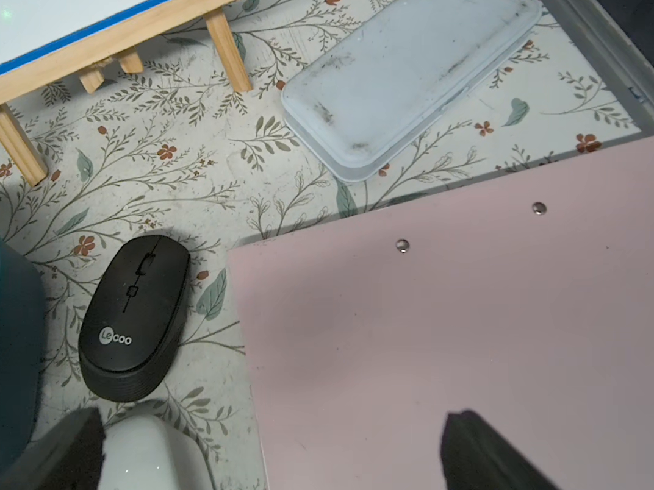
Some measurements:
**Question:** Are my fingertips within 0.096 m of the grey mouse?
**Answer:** No

